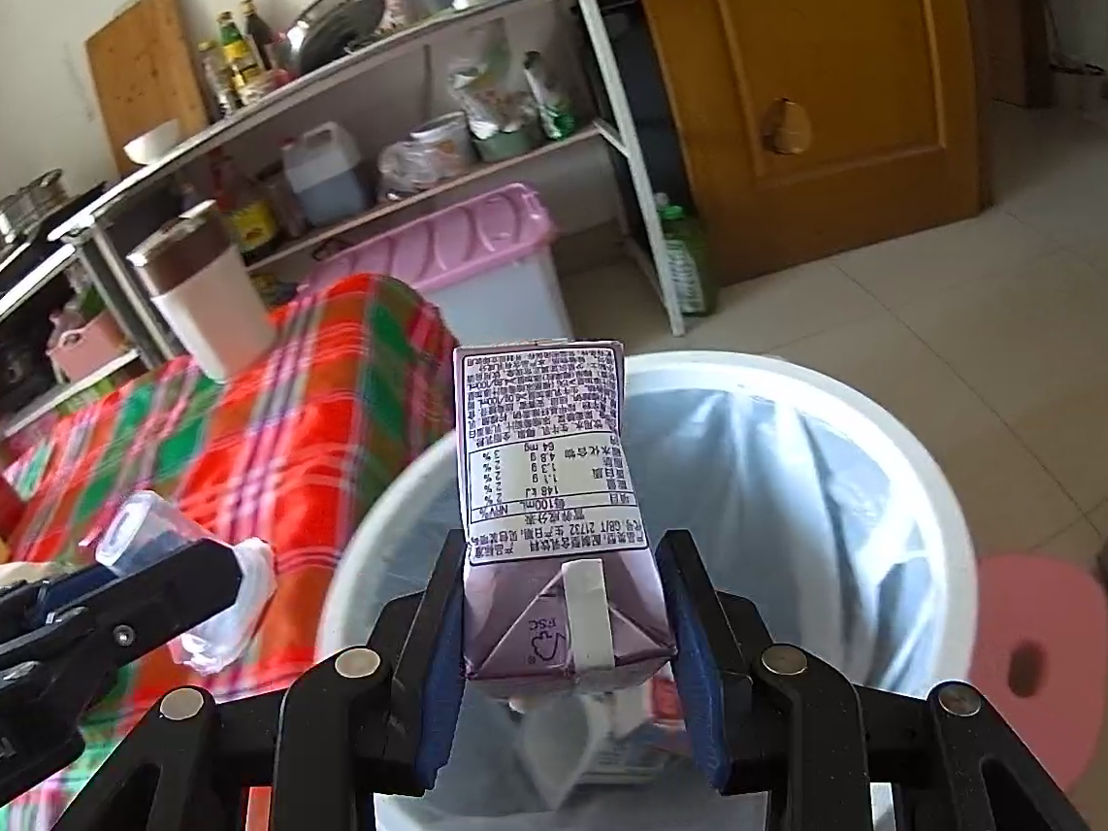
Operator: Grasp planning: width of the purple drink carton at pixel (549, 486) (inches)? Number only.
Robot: 1.3
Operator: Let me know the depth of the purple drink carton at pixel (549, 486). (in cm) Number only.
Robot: 10.7
